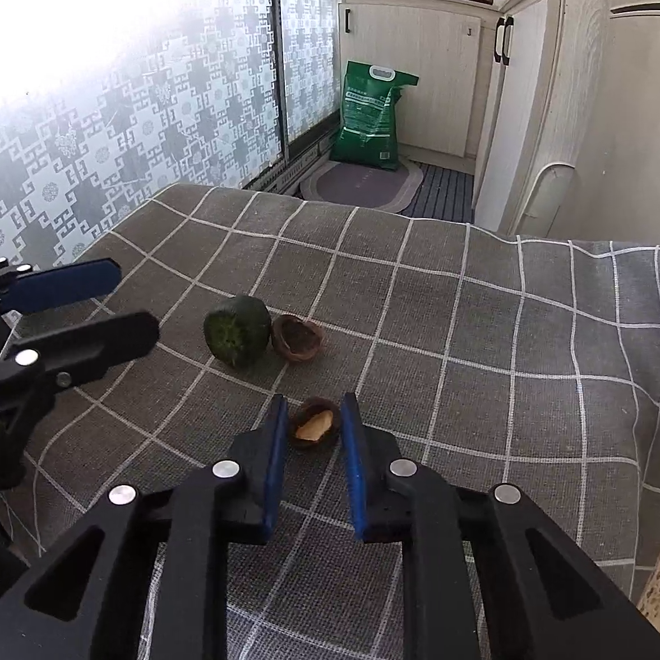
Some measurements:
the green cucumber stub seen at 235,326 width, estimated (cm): 2.9
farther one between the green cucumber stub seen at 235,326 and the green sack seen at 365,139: green sack
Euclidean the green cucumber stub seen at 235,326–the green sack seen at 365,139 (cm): 124.3
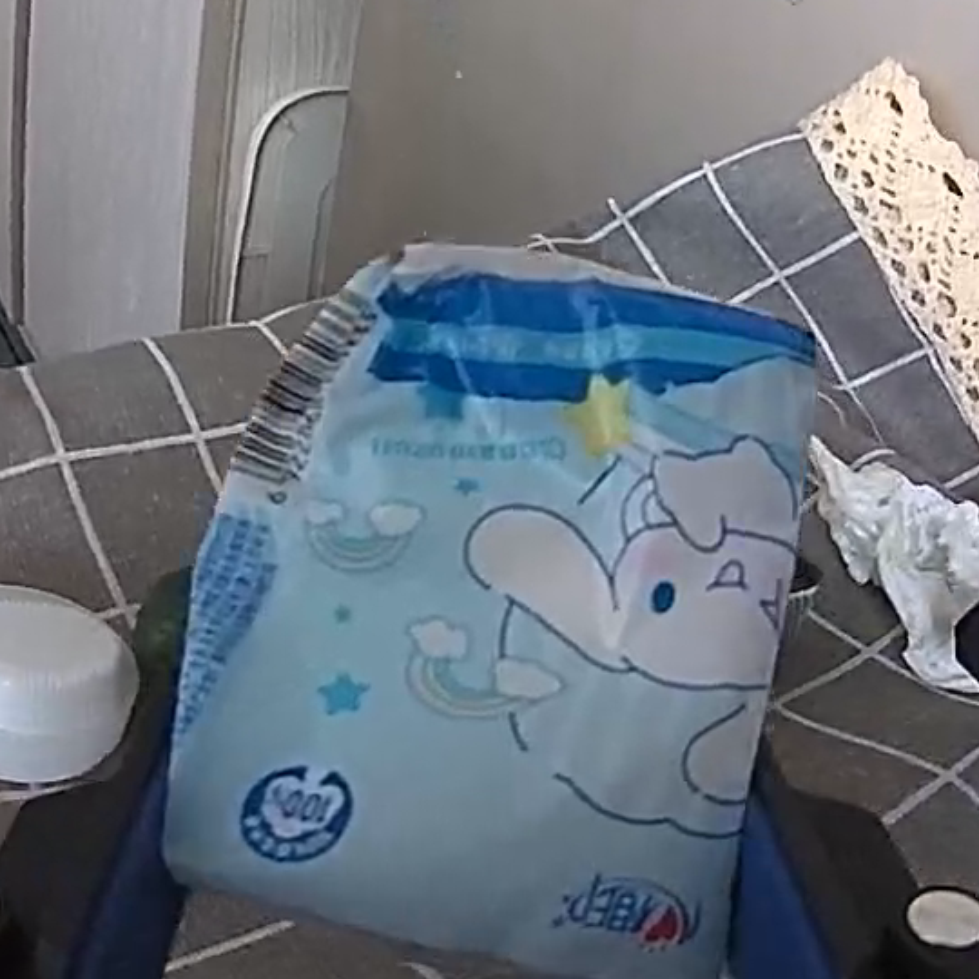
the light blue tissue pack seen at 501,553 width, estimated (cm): 5.9
